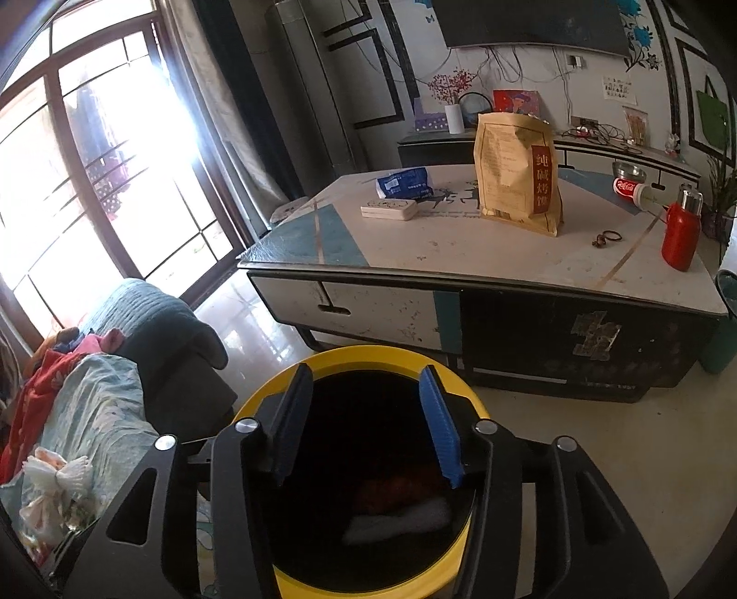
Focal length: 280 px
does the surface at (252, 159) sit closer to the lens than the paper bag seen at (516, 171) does Nope
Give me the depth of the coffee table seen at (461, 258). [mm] That's 521 millimeters.
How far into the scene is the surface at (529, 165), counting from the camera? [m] 0.421 meters.
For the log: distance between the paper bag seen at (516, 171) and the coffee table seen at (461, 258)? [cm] Estimated: 21.5 centimeters.
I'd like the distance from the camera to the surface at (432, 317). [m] Maybe 0.610 meters.
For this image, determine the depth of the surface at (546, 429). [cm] 58.7 centimeters or so.
